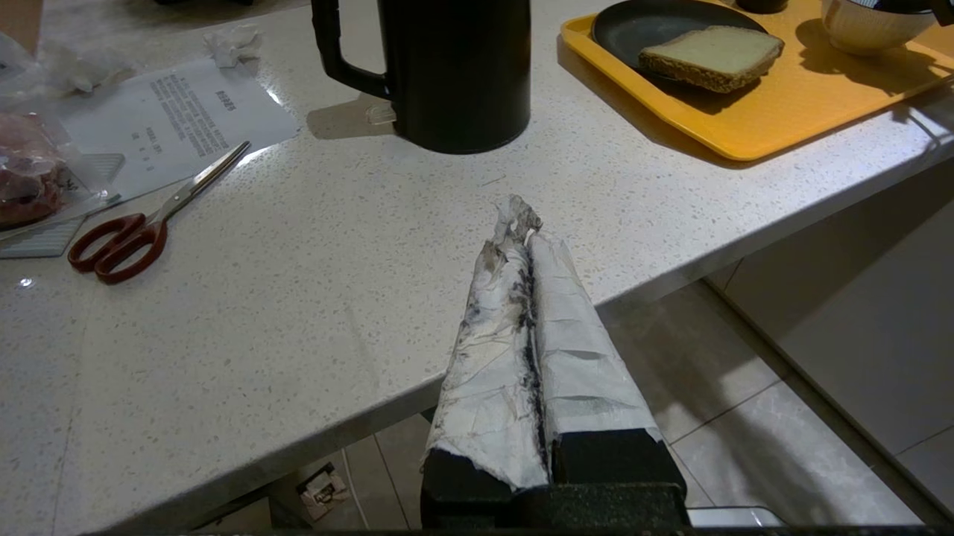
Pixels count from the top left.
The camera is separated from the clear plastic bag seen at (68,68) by 50.3 cm.
